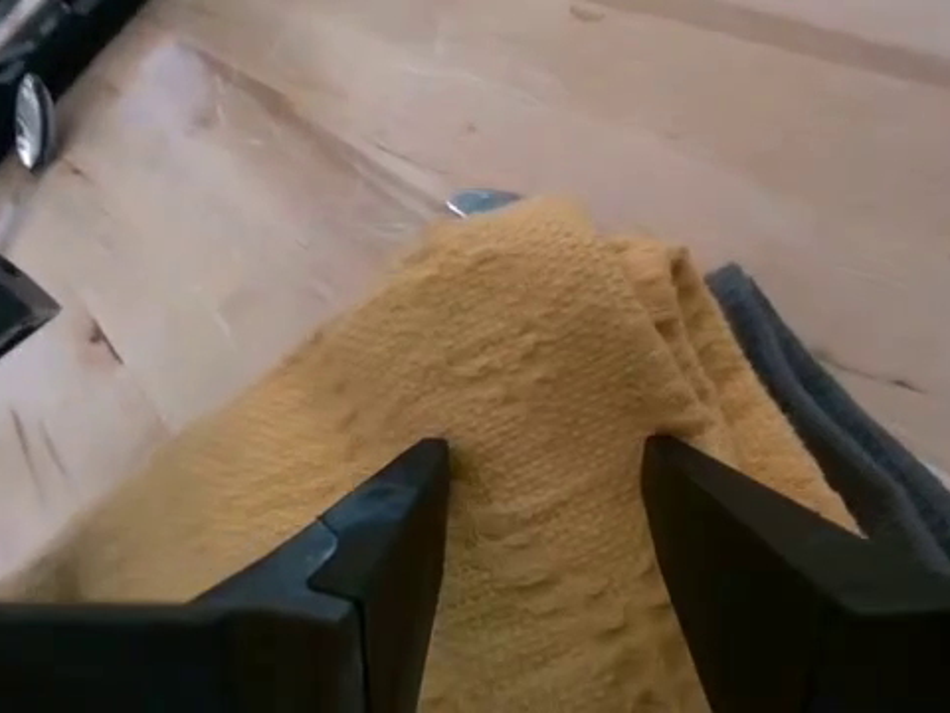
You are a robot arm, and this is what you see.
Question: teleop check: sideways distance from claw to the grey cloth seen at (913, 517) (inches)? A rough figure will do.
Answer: 3 in to the right

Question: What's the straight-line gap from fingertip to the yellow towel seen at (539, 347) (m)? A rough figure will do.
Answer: Around 0.02 m

